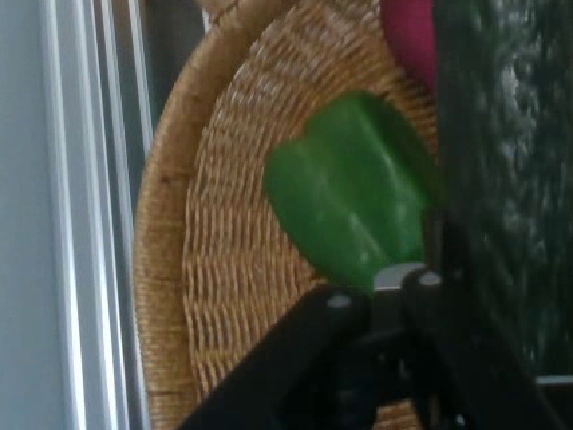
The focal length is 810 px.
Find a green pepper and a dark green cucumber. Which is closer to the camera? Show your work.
Green pepper: pixel (347, 193), depth ≈ 33.9 cm
Dark green cucumber: pixel (517, 102), depth ≈ 15.8 cm
Compare the depths: 15.8 < 33.9
Closer to the camera: dark green cucumber
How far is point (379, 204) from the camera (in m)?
0.333
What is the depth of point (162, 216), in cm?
39.6
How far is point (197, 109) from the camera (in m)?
0.395
